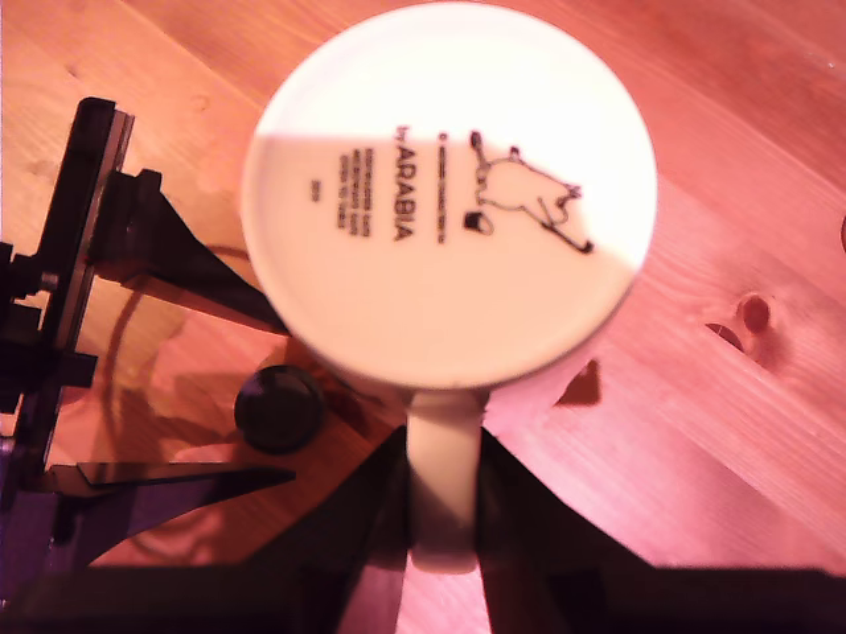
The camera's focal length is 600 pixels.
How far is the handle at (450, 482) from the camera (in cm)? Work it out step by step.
Real span ~ 1.2 cm
Edge pixels: (410, 482), (476, 482)
Span in the image = 476 - 410 = 66 px
Depth = focal length * real span / span in the image = 600 * 1.2 / 66 = 10.9 cm
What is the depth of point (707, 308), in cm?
28.2
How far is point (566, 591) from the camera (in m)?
0.068
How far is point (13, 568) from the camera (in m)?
0.163
